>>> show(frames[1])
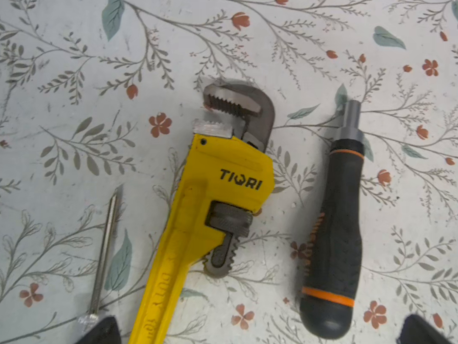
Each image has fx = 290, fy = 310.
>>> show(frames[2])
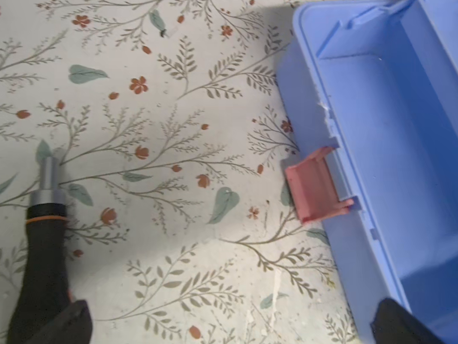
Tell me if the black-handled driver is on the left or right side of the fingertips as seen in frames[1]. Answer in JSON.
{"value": "right"}
